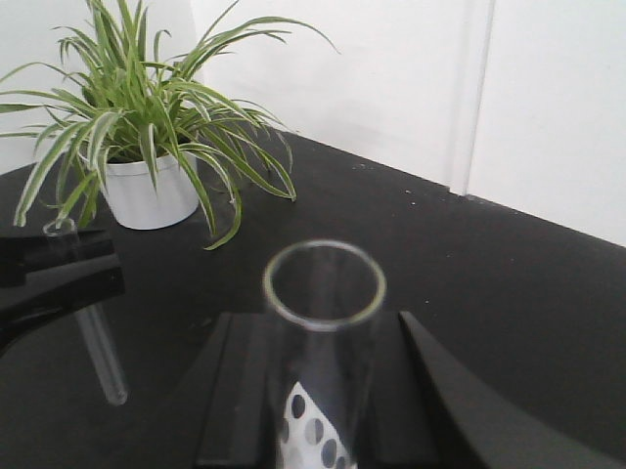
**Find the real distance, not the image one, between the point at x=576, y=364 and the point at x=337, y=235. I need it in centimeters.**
Approx. 35.2 centimeters

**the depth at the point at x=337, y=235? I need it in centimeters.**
Approx. 74.3 centimeters

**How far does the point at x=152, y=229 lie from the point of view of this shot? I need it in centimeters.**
Approx. 77.3 centimeters

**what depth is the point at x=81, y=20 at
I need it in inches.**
Approx. 38.2 inches

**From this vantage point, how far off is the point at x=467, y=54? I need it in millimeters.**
Approx. 731 millimeters

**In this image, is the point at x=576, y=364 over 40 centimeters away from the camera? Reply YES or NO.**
YES

